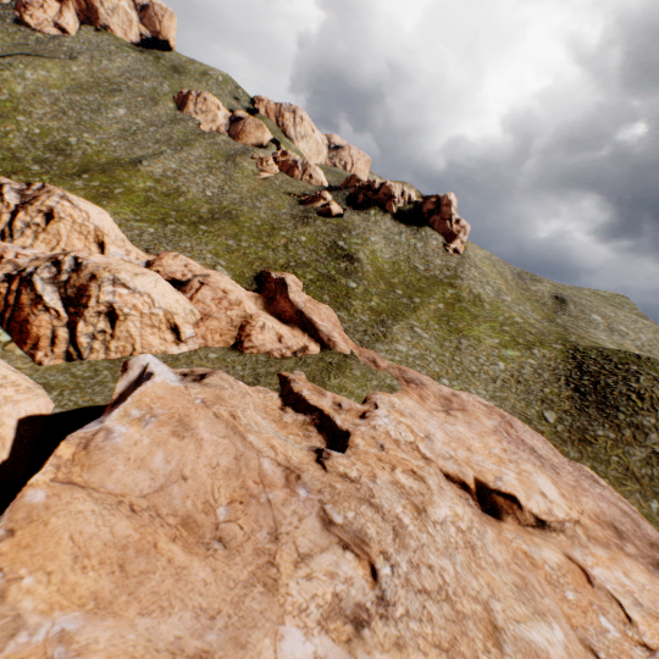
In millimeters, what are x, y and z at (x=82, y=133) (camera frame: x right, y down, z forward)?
(-43975, -34956, 70814)

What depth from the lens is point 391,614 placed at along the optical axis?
13499 millimetres

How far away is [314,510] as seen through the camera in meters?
16.6

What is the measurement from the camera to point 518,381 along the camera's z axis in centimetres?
4039

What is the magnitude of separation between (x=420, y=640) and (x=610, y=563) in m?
15.6

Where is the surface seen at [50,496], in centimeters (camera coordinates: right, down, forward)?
(-968, 580, 1376)

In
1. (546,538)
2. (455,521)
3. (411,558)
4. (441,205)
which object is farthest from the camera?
(441,205)

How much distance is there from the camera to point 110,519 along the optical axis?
14.2 meters

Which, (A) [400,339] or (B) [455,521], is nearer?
(B) [455,521]

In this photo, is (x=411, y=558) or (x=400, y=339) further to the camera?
(x=400, y=339)

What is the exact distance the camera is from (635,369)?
40882 mm

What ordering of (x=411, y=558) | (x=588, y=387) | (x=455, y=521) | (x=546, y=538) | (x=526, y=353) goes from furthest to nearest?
(x=526, y=353) → (x=588, y=387) → (x=546, y=538) → (x=455, y=521) → (x=411, y=558)

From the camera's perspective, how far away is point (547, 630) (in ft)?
52.8

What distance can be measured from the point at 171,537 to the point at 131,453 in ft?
14.6

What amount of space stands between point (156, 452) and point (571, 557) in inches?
895

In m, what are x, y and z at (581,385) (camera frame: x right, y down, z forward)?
(26.17, 5.75, 39.91)

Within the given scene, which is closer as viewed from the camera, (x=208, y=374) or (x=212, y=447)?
(x=212, y=447)

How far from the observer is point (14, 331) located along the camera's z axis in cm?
2947

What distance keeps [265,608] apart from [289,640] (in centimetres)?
120

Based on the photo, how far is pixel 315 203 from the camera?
73150 mm

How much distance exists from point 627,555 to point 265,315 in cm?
3313

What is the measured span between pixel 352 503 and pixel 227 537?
5.28 metres

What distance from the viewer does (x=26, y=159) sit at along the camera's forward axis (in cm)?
5998
